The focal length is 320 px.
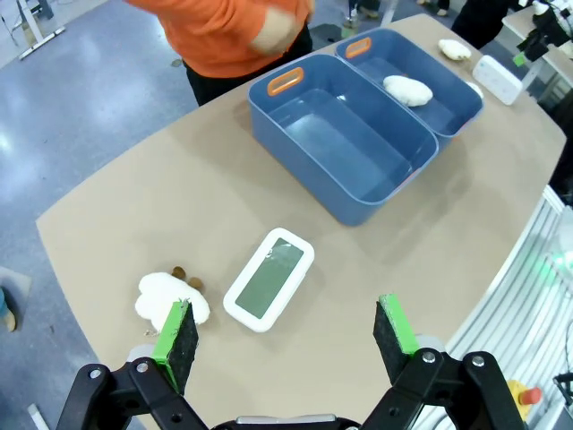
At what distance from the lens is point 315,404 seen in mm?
392

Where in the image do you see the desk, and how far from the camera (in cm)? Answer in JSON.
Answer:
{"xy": [135, 206], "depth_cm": 49.2}

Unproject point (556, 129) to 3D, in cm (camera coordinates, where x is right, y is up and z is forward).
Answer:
(79.2, 26.5, 68.7)

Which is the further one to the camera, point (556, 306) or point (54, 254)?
point (556, 306)

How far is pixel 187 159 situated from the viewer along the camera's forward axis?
0.534 metres

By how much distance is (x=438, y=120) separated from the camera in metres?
0.611

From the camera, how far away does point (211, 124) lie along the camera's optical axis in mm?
569

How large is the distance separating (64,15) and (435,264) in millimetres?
3741

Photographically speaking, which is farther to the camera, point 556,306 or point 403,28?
point 403,28

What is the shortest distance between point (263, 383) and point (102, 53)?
253.7 cm

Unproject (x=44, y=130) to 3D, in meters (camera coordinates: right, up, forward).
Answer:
(-1.565, 0.578, 1.631)

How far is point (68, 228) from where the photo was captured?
0.465 metres

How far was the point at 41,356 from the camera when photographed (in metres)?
1.116

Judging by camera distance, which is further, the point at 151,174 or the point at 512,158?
the point at 512,158

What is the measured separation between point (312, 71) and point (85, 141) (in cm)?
161.8

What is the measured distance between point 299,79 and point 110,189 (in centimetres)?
38.9

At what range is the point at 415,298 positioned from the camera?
46.4cm

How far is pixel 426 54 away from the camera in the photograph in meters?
0.582
